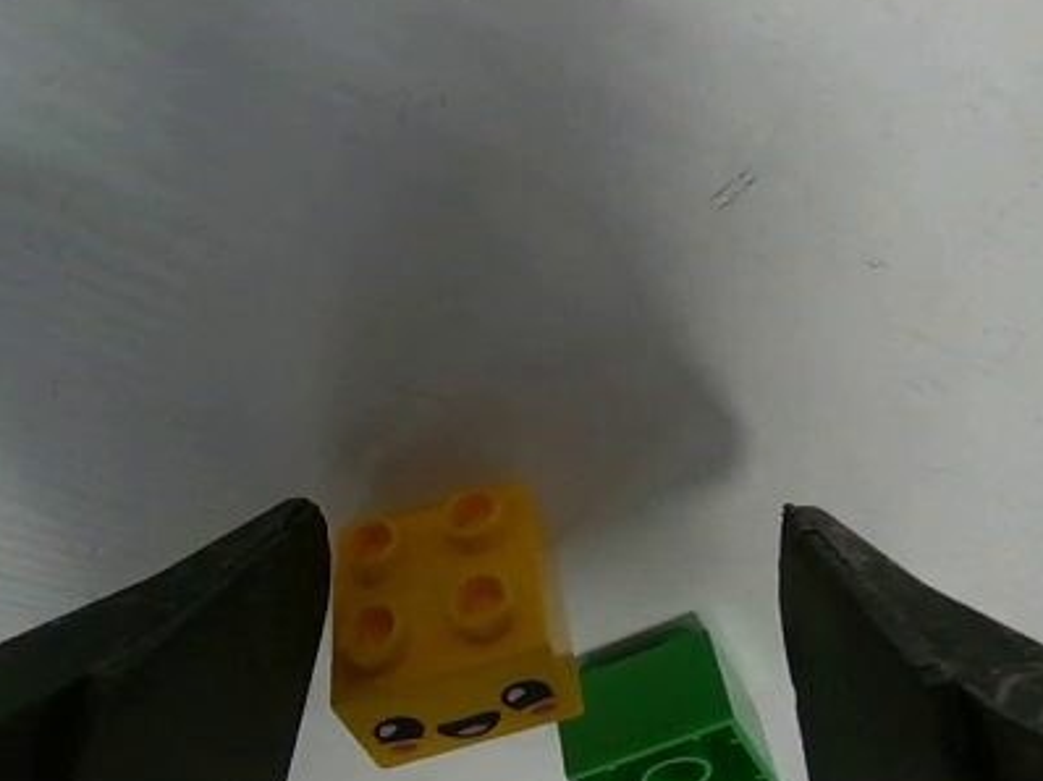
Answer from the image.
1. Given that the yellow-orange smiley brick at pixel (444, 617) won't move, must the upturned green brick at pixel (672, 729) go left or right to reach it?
left
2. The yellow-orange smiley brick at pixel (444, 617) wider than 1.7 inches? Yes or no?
no
